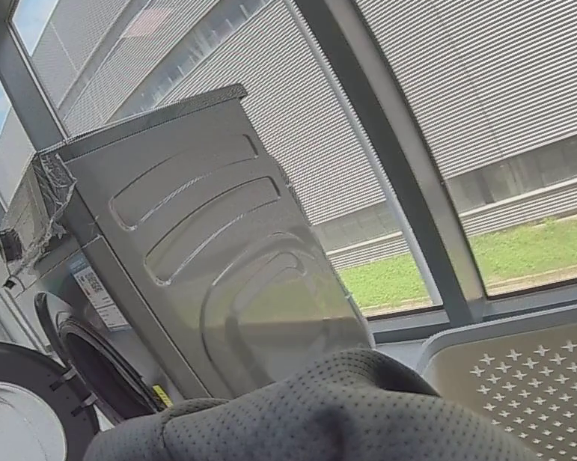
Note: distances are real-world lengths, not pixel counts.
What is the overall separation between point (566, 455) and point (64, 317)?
89.3 cm

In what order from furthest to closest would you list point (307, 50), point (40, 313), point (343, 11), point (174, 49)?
point (174, 49)
point (307, 50)
point (343, 11)
point (40, 313)

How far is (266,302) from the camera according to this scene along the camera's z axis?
591mm

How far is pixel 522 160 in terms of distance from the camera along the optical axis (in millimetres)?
828

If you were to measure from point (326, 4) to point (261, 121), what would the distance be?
0.438 metres

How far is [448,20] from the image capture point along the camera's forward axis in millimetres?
768

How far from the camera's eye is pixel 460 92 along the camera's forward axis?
0.826 meters

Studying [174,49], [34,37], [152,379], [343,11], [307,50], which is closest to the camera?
[152,379]

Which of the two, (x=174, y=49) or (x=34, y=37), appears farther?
(x=34, y=37)

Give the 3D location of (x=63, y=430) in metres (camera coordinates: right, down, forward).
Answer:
(-0.501, 0.448, 0.728)

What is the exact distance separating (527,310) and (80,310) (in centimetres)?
98.2

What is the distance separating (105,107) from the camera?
4.884 ft

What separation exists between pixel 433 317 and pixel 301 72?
0.786 m

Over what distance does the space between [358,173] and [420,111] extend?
0.234 meters

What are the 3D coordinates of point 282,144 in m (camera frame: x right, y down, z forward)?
(-0.017, -0.253, 1.134)

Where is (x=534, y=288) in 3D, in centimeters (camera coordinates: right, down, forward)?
(66.6, 15.4, 94.5)

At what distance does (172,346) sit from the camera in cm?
45.9

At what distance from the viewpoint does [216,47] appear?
3.582 ft

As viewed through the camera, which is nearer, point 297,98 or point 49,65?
point 297,98

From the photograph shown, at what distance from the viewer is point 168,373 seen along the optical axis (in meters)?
0.448

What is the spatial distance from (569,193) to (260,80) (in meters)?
0.858

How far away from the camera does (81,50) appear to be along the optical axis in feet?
4.652

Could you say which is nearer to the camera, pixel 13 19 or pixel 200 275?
pixel 200 275
